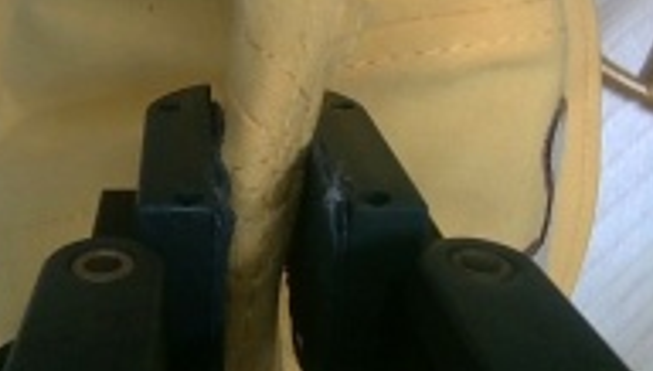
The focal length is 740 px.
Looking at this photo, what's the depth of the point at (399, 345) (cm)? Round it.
8 centimetres
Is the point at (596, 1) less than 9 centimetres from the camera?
No
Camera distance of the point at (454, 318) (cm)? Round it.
7 centimetres
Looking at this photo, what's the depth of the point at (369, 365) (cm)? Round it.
9 centimetres
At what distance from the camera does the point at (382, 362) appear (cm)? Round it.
9 centimetres
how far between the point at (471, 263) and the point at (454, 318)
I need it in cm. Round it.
1 centimetre
